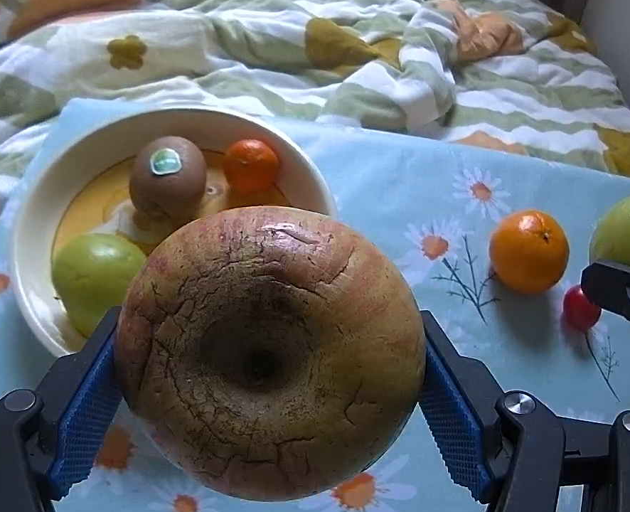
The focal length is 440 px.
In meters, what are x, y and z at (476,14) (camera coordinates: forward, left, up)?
(0.892, -0.407, 0.564)

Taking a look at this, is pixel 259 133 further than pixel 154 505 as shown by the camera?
Yes

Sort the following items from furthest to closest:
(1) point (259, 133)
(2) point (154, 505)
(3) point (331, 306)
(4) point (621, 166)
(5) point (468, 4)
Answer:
(5) point (468, 4) > (4) point (621, 166) > (1) point (259, 133) > (2) point (154, 505) > (3) point (331, 306)

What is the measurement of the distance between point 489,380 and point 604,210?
0.357 metres

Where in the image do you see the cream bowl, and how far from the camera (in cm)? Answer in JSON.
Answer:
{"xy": [30, 220], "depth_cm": 22.9}

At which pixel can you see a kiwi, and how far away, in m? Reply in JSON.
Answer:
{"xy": [167, 179], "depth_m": 0.246}

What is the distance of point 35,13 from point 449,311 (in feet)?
2.609

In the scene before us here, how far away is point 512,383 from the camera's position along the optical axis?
254 millimetres

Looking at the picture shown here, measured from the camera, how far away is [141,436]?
8.22 inches

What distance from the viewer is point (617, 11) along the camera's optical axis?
902mm

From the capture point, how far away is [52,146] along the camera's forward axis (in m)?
0.295

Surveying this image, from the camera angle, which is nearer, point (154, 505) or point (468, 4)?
point (154, 505)

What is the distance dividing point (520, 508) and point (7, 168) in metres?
0.607

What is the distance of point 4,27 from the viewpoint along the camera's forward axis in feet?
1.806

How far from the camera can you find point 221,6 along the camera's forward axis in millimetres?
704

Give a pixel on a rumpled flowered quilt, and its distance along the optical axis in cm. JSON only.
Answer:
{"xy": [204, 35], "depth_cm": 62.2}

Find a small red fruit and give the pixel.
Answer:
(581, 309)

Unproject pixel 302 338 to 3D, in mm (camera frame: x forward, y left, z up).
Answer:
(88, 2, -17)

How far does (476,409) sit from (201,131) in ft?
0.876

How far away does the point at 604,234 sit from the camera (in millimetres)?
150

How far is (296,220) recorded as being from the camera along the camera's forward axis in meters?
0.097

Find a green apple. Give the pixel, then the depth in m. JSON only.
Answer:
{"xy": [96, 275], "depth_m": 0.192}
